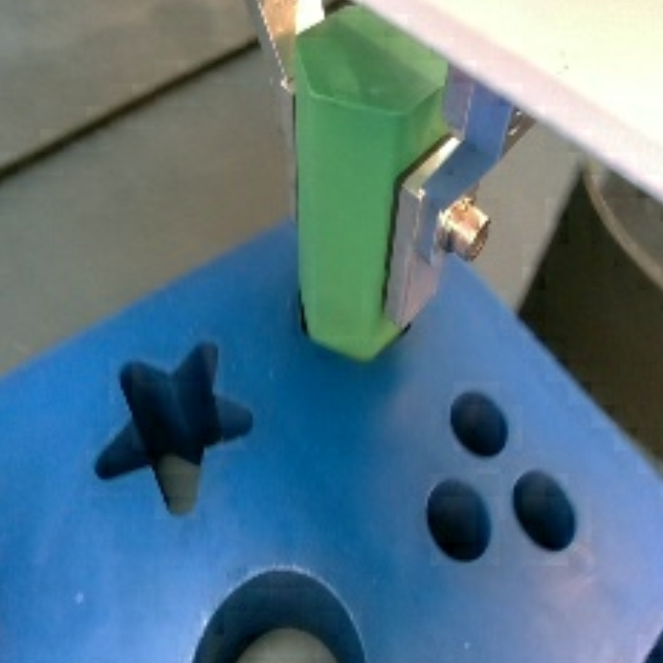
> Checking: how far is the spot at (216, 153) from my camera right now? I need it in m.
0.285 metres
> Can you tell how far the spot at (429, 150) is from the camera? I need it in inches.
4.7 inches
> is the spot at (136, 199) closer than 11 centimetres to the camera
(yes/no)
no
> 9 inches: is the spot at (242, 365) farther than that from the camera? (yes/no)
no
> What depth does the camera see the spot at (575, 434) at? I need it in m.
0.143 metres
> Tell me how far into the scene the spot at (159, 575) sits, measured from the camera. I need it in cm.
12.3 centimetres
